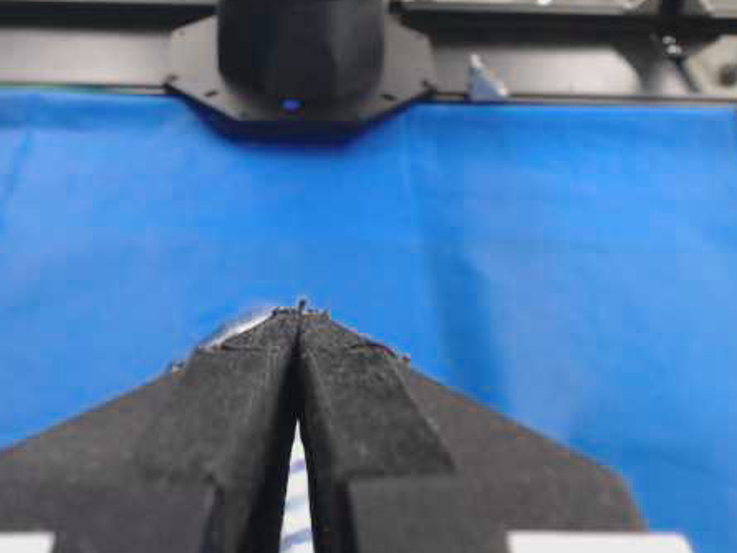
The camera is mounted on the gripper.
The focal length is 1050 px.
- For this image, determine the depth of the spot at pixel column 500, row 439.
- 10.3 cm
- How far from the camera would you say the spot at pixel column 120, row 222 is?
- 67.3 cm
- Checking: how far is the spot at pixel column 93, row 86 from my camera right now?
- 80.2 cm
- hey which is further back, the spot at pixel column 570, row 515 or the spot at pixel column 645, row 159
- The spot at pixel column 645, row 159
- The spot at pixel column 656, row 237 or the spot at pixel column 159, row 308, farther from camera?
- The spot at pixel column 656, row 237
